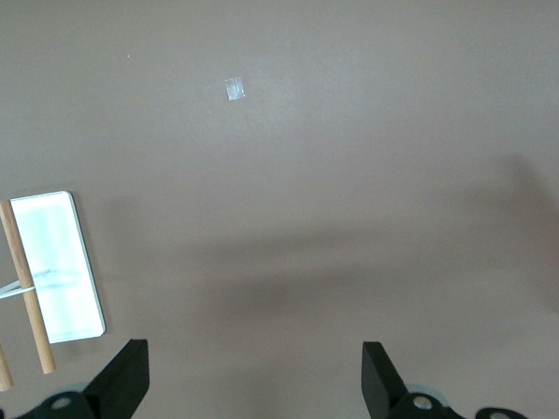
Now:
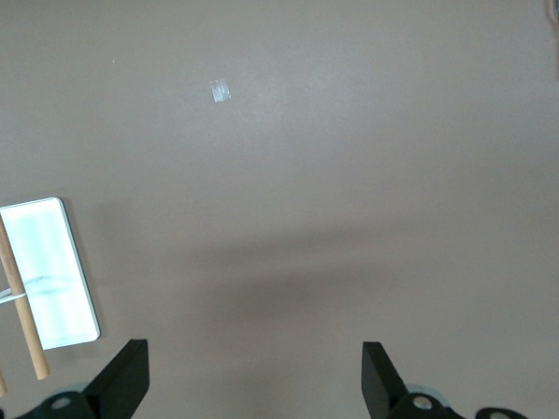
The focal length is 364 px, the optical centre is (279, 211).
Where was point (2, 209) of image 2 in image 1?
[13, 201]
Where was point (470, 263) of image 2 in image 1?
[479, 269]
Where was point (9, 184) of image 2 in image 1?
[19, 176]
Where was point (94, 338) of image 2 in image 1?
[100, 333]
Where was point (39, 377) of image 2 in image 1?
[45, 371]
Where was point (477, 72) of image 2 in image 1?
[492, 79]
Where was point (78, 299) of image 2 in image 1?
[85, 294]
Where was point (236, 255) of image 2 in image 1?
[245, 255]
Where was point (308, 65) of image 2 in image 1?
[324, 66]
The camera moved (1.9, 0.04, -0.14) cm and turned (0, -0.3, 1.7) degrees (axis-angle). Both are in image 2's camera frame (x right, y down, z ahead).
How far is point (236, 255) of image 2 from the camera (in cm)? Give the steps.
In image 1: (245, 255)
Lens distortion: small
With the camera's turn undone = (245, 255) rotated by (0, 0.3, -1.7) degrees = (248, 256)
Shift in x = 248 − 236 = 12 px
Pixels from centre = 248 − 279 = -31 px
Depth = (focal length × move right − pixels from centre × move ahead) ÷ shift = (364 × 1.9 − (-31) × (-0.14)) ÷ 12 = (691.6 − 4.34) ÷ 12 = 687.26 ÷ 12 = 57.3 cm
